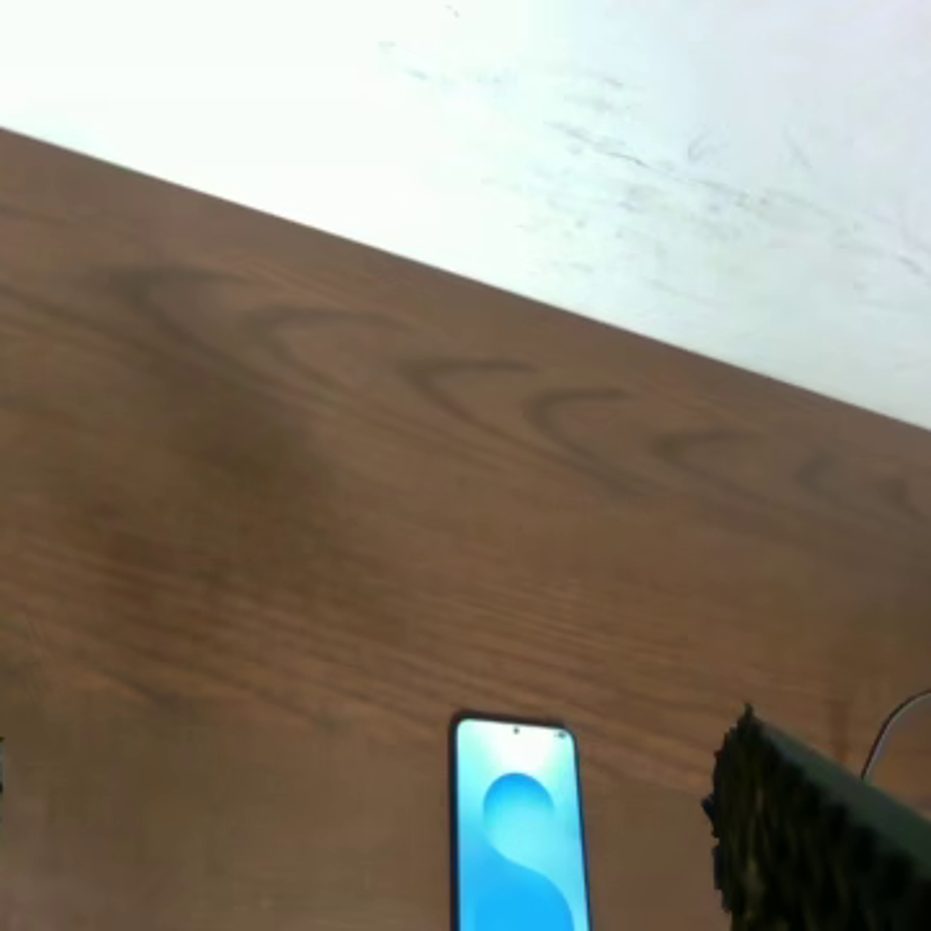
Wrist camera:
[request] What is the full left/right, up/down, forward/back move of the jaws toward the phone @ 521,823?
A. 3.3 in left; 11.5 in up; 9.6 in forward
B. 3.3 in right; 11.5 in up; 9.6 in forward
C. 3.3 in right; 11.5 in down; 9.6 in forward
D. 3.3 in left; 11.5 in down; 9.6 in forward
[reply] C
